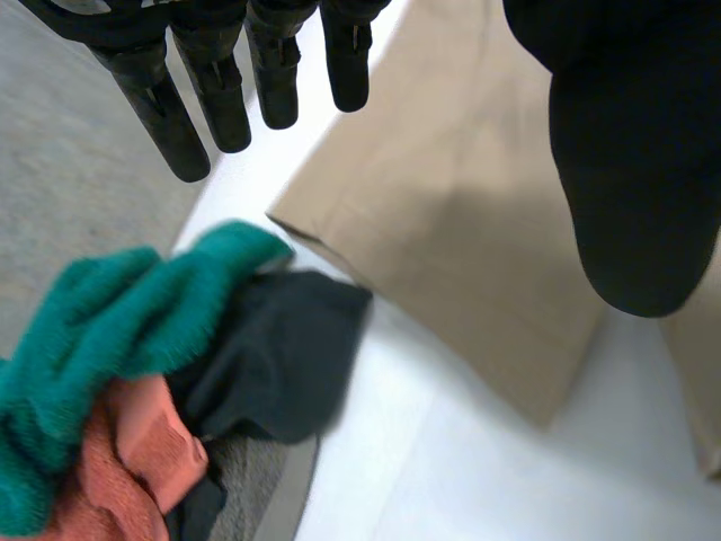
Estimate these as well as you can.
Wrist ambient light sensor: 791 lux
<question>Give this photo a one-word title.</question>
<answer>Laundry</answer>
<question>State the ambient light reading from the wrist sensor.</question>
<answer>The wrist sensor reads 791 lux.</answer>
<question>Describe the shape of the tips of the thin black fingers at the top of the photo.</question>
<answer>The tips are rounded.</answer>
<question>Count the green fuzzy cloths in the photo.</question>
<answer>There is one green fuzzy cloth.</answer>
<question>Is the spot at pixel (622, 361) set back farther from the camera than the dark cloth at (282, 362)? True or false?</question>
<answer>False.</answer>
